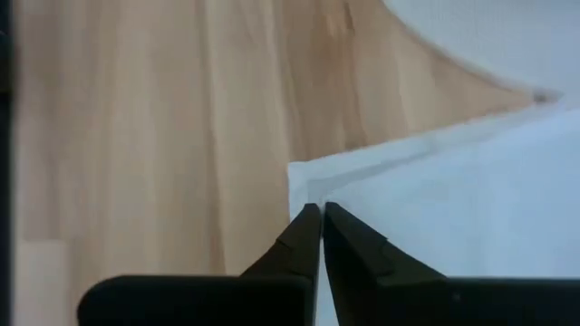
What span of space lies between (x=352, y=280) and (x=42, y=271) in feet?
0.724

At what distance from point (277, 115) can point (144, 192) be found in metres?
0.104

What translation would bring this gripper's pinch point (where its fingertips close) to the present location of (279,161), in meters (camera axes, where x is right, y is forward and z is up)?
(-0.019, 0.088, 0.021)

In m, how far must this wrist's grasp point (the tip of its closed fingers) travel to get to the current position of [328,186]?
0.085

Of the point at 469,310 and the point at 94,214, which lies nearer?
the point at 469,310

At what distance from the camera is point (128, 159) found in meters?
0.200

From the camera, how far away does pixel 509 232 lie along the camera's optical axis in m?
0.185

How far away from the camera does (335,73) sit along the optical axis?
203mm

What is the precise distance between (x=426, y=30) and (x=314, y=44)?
0.079 m

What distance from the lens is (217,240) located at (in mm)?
191

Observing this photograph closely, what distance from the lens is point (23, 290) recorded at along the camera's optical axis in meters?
0.191

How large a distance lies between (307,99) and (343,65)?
0.035 m

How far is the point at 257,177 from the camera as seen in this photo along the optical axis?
0.195 meters

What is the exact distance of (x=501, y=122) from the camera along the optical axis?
7.60 inches

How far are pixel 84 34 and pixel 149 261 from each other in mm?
172

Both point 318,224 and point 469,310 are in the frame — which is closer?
point 469,310

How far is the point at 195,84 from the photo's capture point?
0.206m

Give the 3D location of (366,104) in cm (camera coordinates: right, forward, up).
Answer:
(5.0, 19.9, 4.1)

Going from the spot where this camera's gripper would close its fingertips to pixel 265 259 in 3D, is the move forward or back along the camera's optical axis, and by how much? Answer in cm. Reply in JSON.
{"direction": "back", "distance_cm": 4.5}

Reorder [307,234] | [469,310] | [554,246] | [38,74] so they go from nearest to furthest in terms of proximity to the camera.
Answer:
1. [469,310]
2. [307,234]
3. [554,246]
4. [38,74]

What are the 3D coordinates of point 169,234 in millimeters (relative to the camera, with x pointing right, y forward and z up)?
(-81, 192, -46)

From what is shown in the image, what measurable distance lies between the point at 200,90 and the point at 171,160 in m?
0.053

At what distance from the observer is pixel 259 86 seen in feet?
0.669

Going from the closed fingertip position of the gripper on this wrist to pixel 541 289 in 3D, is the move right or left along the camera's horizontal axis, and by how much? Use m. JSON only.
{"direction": "right", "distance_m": 0.018}

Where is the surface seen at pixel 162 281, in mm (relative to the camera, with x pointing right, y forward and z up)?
(-15, 34, -14)

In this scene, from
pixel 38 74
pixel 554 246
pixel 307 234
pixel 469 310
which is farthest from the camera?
pixel 38 74

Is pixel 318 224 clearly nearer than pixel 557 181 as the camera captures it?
Yes
